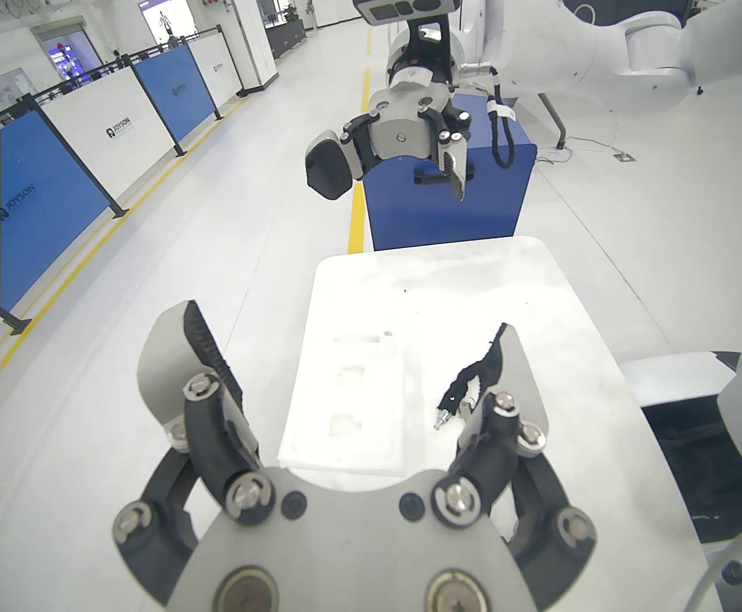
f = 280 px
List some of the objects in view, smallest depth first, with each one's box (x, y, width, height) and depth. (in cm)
white partition panel: [42, 68, 132, 130], 267.0 cm
blue partition panel: [134, 45, 82, 96], 347.9 cm
white partition panel: [188, 32, 54, 76], 420.4 cm
green potted plant: [285, 5, 14, 18], 535.5 cm
white partition panel: [313, 0, 48, 27], 551.5 cm

